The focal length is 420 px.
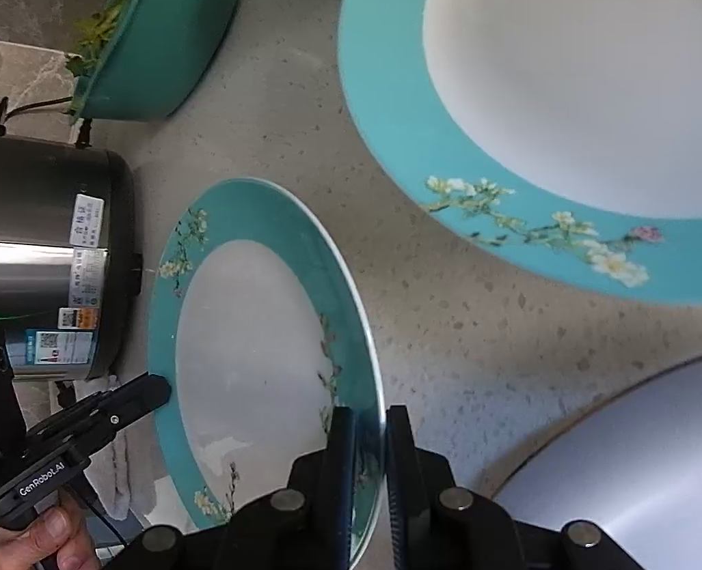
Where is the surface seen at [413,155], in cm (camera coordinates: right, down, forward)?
(1.8, -3.7, 11.6)

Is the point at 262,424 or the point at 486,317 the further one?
the point at 262,424

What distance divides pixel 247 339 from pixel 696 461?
18.4 centimetres

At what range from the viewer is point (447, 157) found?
0.116 meters

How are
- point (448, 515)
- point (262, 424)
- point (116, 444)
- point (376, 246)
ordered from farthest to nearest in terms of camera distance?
1. point (116, 444)
2. point (262, 424)
3. point (376, 246)
4. point (448, 515)

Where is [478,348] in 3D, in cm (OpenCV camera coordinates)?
(4.0, 2.0, 12.5)

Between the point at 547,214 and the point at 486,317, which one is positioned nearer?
the point at 547,214

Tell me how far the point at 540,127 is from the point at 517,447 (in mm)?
97

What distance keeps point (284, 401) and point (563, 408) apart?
11.5 cm

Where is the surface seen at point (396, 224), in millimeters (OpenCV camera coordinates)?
(16, -22, 151)

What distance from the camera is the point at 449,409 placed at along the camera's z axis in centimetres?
13.0

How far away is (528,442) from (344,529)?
66mm

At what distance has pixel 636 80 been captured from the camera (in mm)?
91

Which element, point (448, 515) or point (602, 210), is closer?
point (448, 515)

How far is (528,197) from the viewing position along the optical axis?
10.4cm

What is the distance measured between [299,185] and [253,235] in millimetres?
33

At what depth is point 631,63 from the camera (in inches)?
3.63

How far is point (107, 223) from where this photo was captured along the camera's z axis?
11.52 inches

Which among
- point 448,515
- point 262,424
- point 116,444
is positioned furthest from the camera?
point 116,444

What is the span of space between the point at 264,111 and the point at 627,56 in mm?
182

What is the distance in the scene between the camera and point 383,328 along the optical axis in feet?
0.497

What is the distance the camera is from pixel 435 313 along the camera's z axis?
0.451ft

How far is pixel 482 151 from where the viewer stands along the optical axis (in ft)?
0.387
